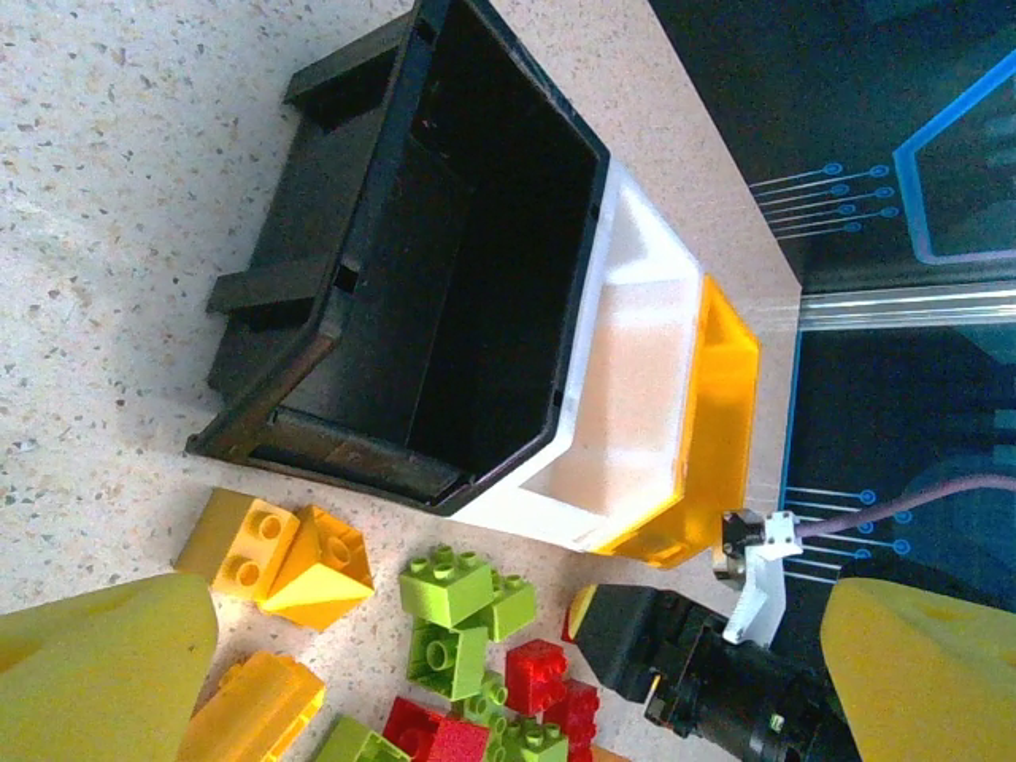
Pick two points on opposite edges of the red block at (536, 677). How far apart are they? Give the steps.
Physical size ~ 3.4 cm
Edge pixels: (505, 677), (562, 677)
Size in pixels = 562 - 505 = 57 px
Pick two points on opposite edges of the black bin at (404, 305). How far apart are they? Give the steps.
Physical size ~ 12.9 cm
Edge pixels: (270, 209), (580, 287)
Size in pixels = sqrt((580 - 270)**2 + (287 - 209)**2) = 320 px
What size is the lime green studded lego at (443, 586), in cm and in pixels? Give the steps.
Physical size ~ 4.3 cm
Edge pixels: (400, 586), (492, 586)
Size in pixels = 492 - 400 = 92 px
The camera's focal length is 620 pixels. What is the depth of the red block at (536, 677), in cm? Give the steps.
Depth = focal length * physical size / size in pixels = 620 * 3.4 / 57 = 37.0 cm
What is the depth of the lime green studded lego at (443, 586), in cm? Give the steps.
Depth = focal length * physical size / size in pixels = 620 * 4.3 / 92 = 29.0 cm
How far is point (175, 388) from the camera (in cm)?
21.5
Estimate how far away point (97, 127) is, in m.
0.196
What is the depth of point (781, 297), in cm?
78.8
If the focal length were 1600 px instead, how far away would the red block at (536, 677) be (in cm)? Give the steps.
Depth = focal length * physical size / size in pixels = 1600 * 3.4 / 57 = 95.4 cm
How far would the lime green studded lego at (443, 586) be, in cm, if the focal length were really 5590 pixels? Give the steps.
Depth = focal length * physical size / size in pixels = 5590 * 4.3 / 92 = 261.3 cm
